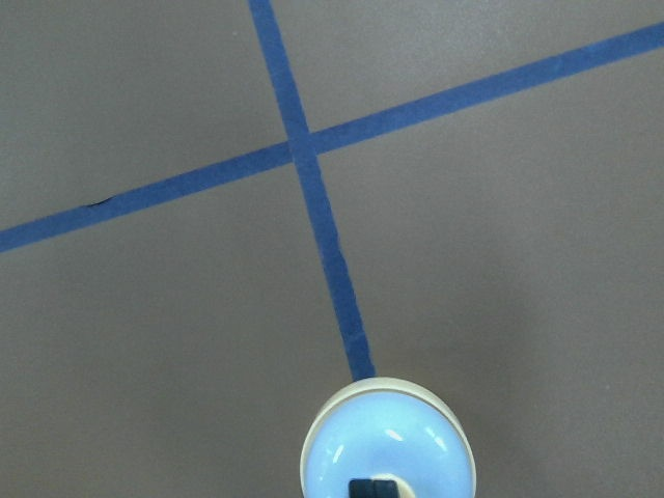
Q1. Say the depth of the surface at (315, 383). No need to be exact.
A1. It's about 8 inches away.

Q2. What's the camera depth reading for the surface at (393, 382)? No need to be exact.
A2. Around 7 inches.

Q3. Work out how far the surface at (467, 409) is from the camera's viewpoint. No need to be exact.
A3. Roughly 7 inches from the viewpoint.

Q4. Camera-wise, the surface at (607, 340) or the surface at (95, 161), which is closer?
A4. Going with the surface at (607, 340).

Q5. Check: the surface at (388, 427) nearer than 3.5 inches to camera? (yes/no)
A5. No.

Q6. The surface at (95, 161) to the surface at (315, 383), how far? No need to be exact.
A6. My estimate is 6 inches.

